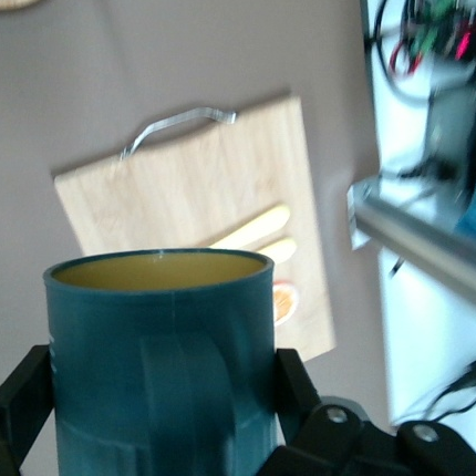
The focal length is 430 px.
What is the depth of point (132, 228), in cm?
40.6
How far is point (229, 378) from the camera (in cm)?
11.2
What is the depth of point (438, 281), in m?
0.380
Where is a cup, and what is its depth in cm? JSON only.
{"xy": [162, 334], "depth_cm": 10.6}
